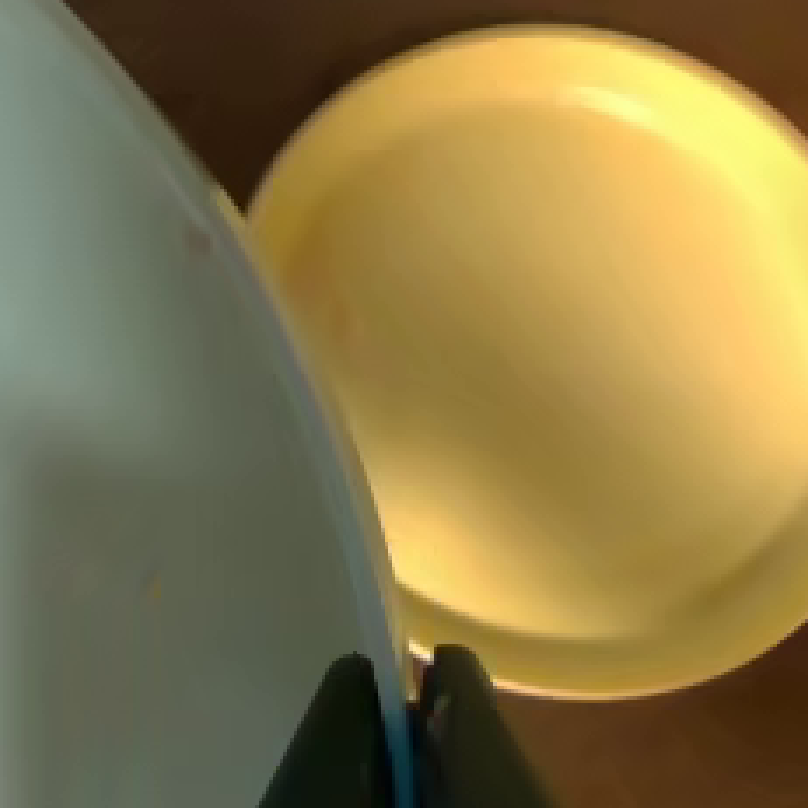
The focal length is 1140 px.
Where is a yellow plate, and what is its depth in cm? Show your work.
Location: (613, 351)
Endpoints: (479, 31), (734, 668)
Apparent size = sqrt((734 - 479)^2 + (668 - 31)^2) = 686 px
True size: about 18.6 cm
Distance from the camera = focal length * true size / apparent size = 1140 * 18.6 / 686 = 30.9 cm
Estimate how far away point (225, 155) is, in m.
0.33
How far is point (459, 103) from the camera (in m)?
0.33
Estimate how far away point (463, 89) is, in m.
0.33
